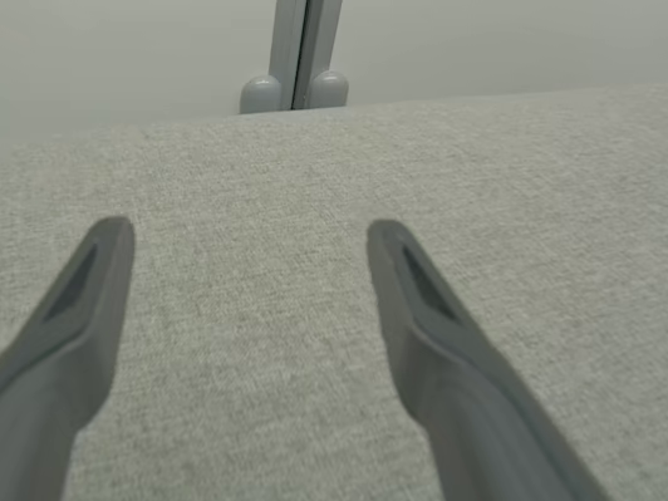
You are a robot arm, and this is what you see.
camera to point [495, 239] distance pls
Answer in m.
0.212 meters
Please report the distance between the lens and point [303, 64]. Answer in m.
0.581 meters
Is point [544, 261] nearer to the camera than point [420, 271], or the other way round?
point [420, 271]
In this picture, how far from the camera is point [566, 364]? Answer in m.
0.171 meters
